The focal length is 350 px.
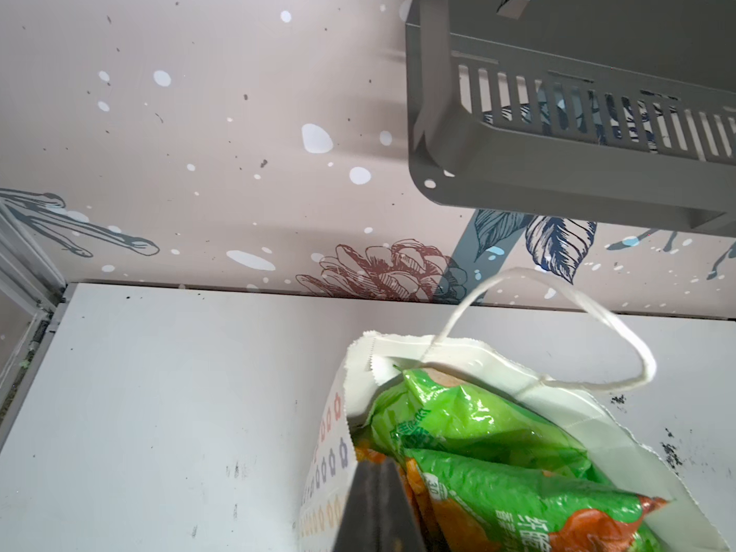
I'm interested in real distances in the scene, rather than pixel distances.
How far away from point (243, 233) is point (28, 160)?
0.680 ft

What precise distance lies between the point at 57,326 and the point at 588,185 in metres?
0.591

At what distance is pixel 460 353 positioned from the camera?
0.773ft

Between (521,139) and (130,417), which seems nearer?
(521,139)

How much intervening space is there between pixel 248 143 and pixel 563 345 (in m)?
0.534

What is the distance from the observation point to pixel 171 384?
42.9cm

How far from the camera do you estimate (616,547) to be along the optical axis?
0.585ft

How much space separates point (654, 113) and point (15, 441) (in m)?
0.655

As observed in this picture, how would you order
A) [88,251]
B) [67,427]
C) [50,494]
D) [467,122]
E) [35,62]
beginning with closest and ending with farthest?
1. [467,122]
2. [35,62]
3. [50,494]
4. [67,427]
5. [88,251]

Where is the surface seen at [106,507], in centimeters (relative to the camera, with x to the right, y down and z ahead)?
(-26.4, 21.9, 35.8)

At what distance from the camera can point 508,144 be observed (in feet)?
0.512

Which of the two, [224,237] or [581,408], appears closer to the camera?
[581,408]

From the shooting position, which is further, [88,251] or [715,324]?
[715,324]

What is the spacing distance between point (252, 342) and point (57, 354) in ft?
0.727

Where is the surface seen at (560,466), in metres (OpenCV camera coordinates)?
(0.128, 0.118, 0.231)

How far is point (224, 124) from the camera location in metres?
0.331

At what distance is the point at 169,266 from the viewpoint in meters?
0.484

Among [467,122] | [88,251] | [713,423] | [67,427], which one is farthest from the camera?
[713,423]

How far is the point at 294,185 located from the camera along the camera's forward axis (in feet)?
1.290

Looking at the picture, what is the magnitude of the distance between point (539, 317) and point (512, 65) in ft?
1.436

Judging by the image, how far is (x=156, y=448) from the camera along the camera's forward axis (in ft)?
1.287

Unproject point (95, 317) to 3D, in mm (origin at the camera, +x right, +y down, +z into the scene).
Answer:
(-349, 49, 454)

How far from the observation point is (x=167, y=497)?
0.371 m
